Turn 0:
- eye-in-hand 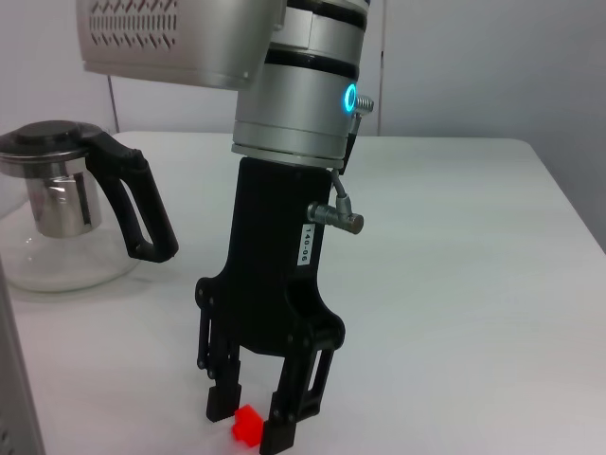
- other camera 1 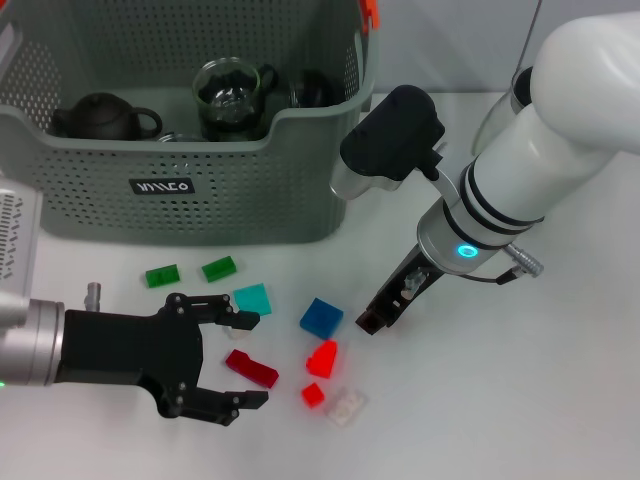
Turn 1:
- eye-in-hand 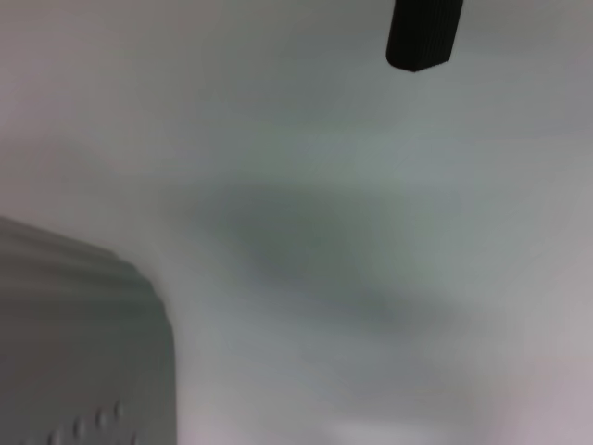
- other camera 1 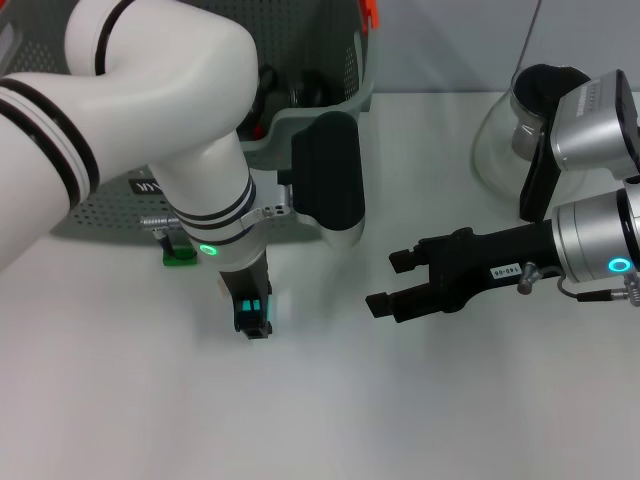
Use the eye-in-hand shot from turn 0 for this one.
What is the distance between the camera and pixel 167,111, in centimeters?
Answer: 83.6 cm.
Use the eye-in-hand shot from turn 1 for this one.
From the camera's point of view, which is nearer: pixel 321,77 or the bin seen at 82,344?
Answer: The bin seen at 82,344.
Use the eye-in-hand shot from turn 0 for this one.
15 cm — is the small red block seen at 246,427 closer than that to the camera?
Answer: No.
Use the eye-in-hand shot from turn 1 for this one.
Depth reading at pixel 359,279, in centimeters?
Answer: 19.4 cm.
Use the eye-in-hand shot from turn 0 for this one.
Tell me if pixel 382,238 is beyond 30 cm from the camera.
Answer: Yes.
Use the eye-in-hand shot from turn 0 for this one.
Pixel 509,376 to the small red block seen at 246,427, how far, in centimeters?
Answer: 16.8 cm.
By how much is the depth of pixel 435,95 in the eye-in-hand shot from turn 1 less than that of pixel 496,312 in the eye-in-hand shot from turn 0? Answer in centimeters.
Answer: 22.8 cm.
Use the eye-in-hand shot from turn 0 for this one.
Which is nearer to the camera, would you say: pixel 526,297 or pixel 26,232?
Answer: Pixel 526,297.
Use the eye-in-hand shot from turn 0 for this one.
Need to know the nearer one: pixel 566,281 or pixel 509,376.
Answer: Pixel 509,376.
